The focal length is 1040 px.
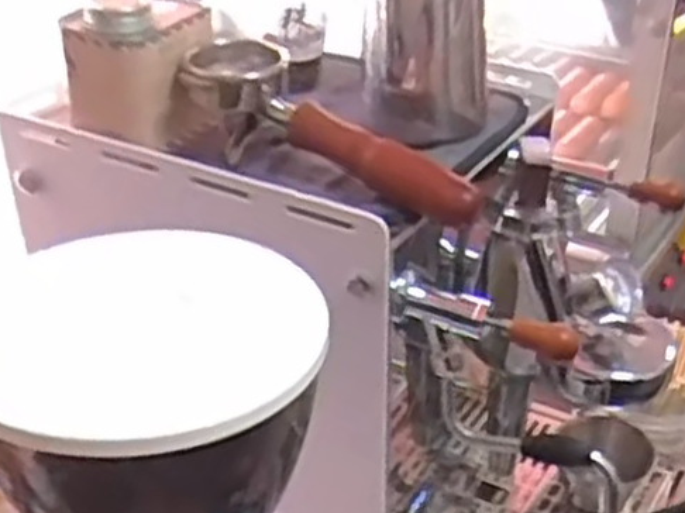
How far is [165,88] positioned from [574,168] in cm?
29.6

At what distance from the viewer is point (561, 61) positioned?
1390 mm

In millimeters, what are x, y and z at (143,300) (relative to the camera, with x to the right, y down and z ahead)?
(-103, 23, 542)

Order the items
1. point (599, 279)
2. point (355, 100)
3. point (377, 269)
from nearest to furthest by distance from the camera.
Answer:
point (377, 269) → point (599, 279) → point (355, 100)

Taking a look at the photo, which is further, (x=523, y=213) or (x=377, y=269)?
(x=523, y=213)

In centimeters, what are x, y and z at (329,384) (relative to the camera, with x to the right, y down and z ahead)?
(-0.9, 8.6, 69.7)

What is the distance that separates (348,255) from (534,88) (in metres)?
0.24

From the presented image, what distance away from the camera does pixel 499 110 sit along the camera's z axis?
76.6cm

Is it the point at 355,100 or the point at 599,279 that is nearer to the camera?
the point at 599,279

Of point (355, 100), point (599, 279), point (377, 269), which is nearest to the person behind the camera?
point (377, 269)

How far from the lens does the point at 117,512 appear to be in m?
0.47

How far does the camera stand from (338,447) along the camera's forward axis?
2.376 feet

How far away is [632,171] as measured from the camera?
1.32 meters

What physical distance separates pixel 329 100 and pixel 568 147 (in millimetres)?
530

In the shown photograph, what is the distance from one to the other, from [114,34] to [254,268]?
0.720 ft

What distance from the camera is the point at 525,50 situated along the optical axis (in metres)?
1.47

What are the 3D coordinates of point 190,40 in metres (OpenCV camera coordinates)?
(-0.098, -0.140, 0.702)

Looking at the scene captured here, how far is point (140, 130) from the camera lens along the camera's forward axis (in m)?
0.68

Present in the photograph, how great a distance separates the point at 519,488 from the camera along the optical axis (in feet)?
2.76

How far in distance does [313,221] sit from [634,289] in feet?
0.71

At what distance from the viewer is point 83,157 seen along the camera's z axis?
70.8 cm

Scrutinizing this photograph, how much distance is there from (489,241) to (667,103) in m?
0.70

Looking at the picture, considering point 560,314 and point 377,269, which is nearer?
point 377,269
